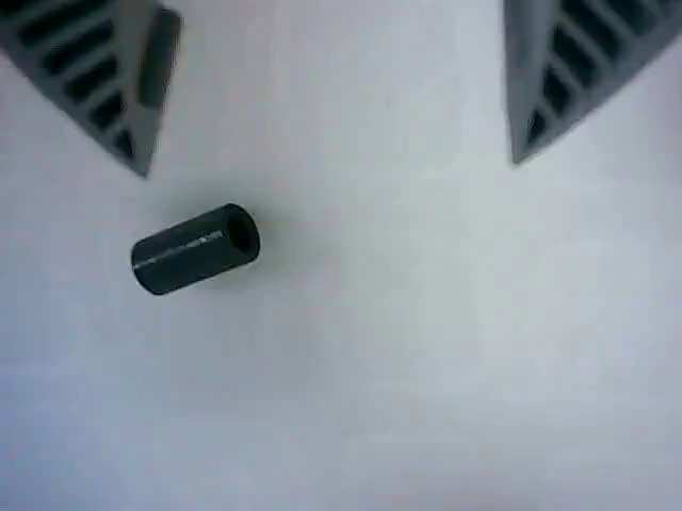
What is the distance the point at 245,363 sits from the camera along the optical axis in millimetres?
249

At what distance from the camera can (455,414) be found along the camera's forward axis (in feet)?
0.867

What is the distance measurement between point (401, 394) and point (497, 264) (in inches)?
3.84

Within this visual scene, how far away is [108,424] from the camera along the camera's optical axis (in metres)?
0.223

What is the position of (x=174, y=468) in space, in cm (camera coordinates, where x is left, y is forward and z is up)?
(7.1, 22.2, -10.0)

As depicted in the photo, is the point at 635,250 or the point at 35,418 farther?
the point at 635,250

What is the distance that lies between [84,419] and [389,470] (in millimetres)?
147

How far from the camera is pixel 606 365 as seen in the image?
11.66 inches

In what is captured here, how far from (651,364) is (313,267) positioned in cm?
21.8

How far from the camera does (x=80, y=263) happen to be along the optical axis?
24.9 centimetres

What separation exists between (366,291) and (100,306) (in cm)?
14.1

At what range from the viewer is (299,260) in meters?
0.278

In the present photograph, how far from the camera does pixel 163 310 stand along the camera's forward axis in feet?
0.820

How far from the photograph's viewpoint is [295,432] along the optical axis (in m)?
0.241

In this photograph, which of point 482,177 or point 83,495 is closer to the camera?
point 83,495

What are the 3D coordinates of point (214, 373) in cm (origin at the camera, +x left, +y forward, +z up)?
(5.8, 24.4, -6.2)

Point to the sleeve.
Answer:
(194,248)
